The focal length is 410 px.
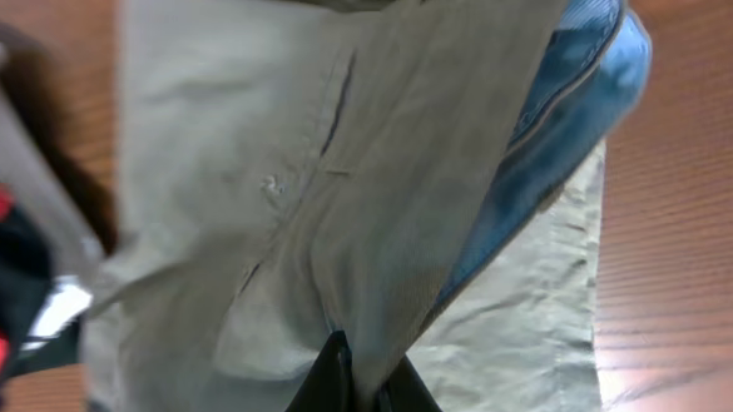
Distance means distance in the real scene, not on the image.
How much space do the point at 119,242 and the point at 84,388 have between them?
147 mm

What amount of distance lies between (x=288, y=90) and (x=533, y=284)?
6.97 inches

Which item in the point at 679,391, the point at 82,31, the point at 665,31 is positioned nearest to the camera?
the point at 665,31

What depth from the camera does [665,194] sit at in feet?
0.67

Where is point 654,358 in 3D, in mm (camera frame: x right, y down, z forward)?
(157, 83, 220)

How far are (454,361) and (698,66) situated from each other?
0.632 ft

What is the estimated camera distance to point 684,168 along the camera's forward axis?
7.81 inches

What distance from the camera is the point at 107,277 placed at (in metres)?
0.28

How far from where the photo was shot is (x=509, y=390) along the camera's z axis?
23.4 cm

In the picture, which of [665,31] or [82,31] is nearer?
[665,31]

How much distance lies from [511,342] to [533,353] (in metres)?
0.01

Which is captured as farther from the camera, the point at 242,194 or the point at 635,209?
the point at 242,194

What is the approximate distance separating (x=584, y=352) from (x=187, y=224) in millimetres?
254

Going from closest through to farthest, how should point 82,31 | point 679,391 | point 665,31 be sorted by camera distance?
1. point 665,31
2. point 679,391
3. point 82,31

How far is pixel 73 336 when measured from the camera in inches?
11.58

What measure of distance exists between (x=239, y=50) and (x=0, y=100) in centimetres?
17.8

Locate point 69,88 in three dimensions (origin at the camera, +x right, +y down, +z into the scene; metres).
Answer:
(-0.206, -0.082, 0.278)

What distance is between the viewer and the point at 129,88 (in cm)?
26.2

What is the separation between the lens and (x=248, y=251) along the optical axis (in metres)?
0.26

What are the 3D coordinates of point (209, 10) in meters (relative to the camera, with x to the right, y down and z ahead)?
(-0.092, -0.115, 0.238)

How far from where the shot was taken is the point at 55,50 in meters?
0.27

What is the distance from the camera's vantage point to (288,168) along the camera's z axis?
0.24 meters

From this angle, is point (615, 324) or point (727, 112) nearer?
point (727, 112)
